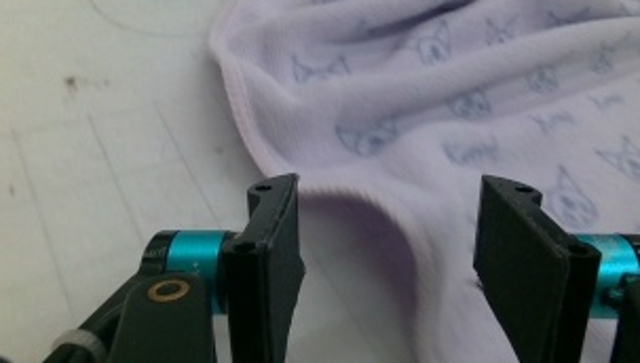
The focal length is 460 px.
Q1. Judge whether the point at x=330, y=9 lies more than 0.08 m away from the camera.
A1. Yes.

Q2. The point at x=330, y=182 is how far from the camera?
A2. About 0.125 m.

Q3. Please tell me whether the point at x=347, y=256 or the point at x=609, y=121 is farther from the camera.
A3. The point at x=609, y=121.

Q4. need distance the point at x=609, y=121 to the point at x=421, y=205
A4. About 0.146 m.

